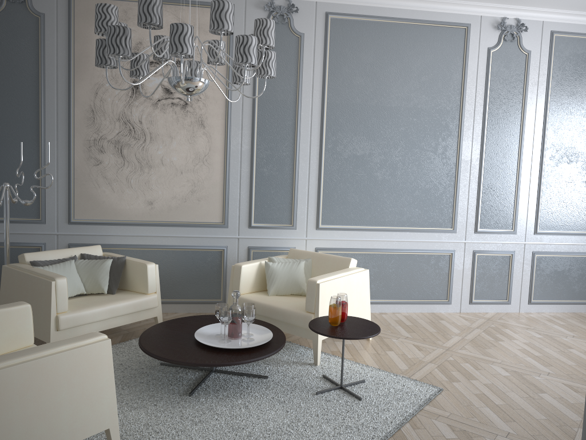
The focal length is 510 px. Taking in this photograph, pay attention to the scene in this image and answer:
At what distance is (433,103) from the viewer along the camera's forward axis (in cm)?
446

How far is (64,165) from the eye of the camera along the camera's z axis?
161 inches

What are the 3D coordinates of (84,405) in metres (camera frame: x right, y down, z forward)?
(-0.84, 0.78, 2.04)

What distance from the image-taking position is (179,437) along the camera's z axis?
7.75 feet

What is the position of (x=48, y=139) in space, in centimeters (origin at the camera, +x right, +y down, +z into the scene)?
(-196, -57, 406)

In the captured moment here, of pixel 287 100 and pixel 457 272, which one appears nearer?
pixel 287 100

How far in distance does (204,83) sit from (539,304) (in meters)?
3.80

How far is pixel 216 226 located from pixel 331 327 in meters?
1.74

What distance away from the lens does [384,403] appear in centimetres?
279

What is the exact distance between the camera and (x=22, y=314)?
2.51 m

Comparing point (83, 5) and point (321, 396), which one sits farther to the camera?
point (83, 5)

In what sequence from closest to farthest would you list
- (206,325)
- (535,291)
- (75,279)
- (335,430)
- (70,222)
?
(335,430), (206,325), (75,279), (70,222), (535,291)

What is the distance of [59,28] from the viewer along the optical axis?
3.99 metres

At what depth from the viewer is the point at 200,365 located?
2.66 m

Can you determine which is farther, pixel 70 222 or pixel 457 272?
pixel 457 272

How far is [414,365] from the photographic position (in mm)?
3373

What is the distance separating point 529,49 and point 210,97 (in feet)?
9.38

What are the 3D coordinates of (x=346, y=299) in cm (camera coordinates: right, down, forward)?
(31, 52, 297)

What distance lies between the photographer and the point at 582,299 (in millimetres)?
4846

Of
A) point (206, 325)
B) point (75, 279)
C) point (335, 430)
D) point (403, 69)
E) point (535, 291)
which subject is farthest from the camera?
point (535, 291)

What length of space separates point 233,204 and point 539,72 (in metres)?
2.99

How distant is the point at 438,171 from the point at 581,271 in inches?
68.4

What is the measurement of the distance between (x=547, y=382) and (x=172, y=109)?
3.36 meters
